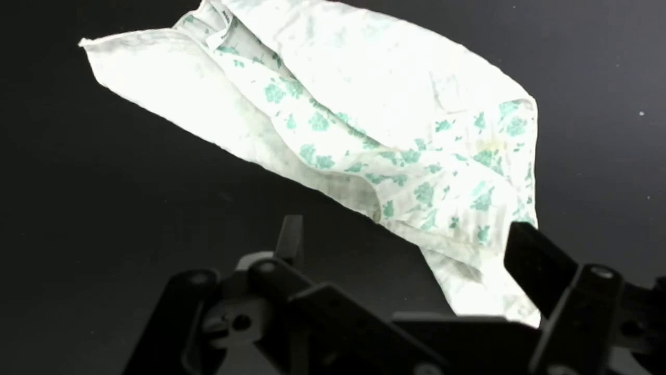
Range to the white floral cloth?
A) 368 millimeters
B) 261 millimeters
B
